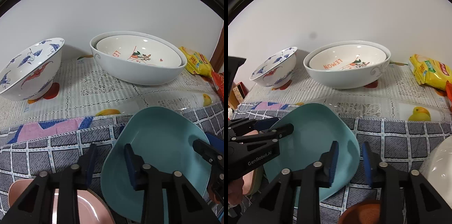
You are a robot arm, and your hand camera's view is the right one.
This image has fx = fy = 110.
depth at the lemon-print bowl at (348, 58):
28.2 cm
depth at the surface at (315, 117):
17.0 cm
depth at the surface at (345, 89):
22.7 cm
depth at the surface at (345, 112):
18.2 cm
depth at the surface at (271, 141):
9.8 cm
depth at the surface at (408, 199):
4.2 cm
